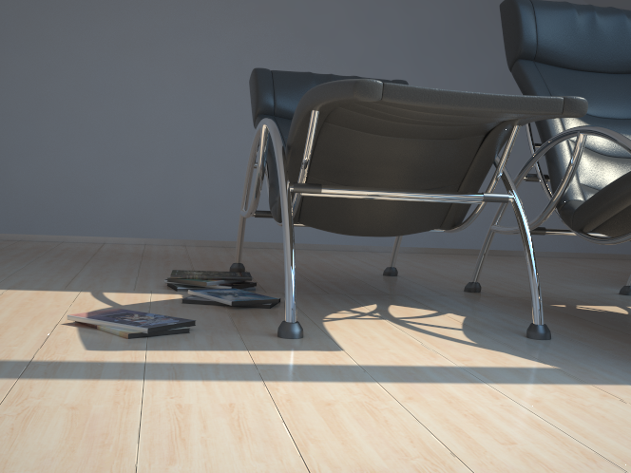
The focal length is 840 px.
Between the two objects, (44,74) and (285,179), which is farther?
(44,74)

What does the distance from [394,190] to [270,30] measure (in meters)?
3.19

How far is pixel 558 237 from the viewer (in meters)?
6.02

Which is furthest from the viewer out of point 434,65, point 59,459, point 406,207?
point 434,65

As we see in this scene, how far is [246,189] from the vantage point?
3734mm

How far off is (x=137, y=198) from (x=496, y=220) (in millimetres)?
2803

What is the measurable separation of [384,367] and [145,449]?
81 centimetres

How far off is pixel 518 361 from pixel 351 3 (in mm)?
3973

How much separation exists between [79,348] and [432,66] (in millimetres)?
4159

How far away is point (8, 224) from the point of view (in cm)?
536

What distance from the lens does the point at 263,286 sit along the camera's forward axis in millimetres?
3542

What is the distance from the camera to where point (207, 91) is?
18.1 ft

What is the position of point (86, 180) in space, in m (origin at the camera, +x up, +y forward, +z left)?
(0.35, 5.42, 1.44)

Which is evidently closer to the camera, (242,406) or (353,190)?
(242,406)

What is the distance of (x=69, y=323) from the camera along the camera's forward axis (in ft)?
8.10

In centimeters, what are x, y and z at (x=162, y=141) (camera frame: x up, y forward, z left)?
(61, 549, 98)

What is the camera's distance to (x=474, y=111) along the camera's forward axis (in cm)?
210

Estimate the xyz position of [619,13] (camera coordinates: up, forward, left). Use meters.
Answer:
(0.93, 3.45, -1.27)

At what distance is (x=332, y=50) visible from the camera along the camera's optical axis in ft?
18.5

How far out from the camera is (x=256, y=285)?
3416mm

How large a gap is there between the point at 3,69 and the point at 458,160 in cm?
352

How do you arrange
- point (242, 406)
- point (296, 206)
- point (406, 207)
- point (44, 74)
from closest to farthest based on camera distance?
point (242, 406), point (296, 206), point (406, 207), point (44, 74)
